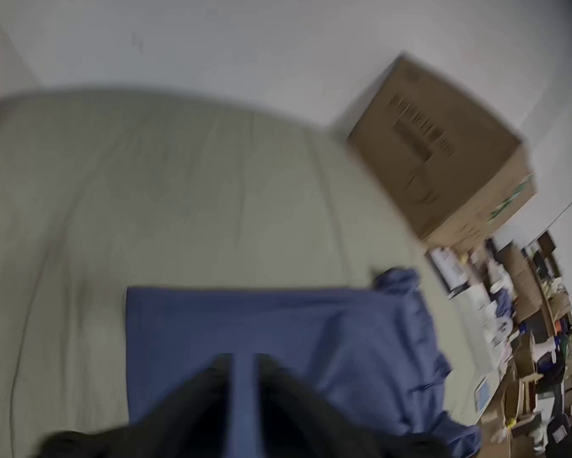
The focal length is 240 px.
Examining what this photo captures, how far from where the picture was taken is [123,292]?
0.763ft

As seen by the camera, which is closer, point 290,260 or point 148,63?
point 290,260

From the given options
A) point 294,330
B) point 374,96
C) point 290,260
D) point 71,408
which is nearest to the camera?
point 71,408

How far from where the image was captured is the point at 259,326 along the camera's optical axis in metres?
0.29

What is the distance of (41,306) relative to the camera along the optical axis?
165 mm

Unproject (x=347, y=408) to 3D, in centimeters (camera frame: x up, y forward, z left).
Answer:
(-25.0, 27.5, -10.1)

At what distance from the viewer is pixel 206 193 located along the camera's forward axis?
1.290 feet

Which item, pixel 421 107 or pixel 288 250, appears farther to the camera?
pixel 421 107

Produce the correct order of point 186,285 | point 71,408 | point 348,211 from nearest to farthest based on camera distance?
point 71,408 < point 186,285 < point 348,211

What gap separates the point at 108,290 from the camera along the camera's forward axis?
225 millimetres

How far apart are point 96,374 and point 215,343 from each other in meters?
0.15

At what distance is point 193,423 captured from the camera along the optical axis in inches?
2.06

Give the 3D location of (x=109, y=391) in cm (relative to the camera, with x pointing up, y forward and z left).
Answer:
(-16.9, 16.0, 17.8)

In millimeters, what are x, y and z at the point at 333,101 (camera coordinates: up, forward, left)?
(524, 898, -210)

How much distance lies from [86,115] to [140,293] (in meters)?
0.47

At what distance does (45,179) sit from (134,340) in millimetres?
320

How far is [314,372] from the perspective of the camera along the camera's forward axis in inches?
11.30

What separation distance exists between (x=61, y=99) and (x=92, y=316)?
622 millimetres

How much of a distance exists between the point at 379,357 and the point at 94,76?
108.0 cm

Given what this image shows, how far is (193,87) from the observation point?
0.66m

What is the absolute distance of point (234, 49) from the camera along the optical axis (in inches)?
25.35

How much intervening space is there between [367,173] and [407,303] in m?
0.46

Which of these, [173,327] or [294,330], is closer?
[173,327]
